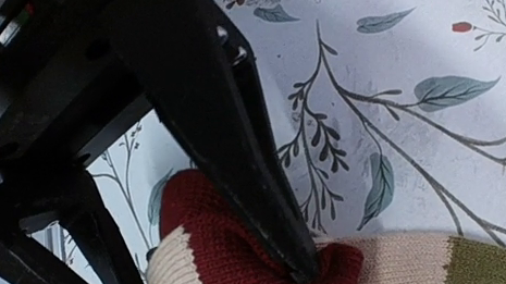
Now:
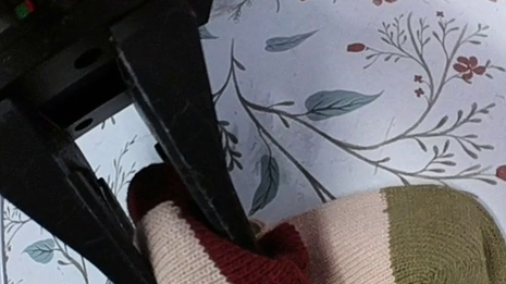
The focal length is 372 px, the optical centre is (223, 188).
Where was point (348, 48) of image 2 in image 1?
[454, 28]
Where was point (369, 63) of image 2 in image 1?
[480, 45]
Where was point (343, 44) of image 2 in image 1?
[447, 23]
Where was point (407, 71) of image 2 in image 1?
out of view
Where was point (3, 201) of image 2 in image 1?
hidden
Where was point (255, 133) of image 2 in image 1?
[359, 127]
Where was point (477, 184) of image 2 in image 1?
out of view
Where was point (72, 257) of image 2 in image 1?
hidden
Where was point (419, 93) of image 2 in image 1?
out of view
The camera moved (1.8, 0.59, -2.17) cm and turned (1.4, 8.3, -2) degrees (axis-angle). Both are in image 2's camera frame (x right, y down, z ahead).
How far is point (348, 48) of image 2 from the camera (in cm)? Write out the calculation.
In image 1: (454, 28)
Lens distortion: too large to triangulate
Depth by eye ≈ 15.0 cm
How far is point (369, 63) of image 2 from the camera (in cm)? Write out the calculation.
In image 1: (480, 45)
Lens distortion: too large to triangulate
Depth by eye ≈ 14.3 cm
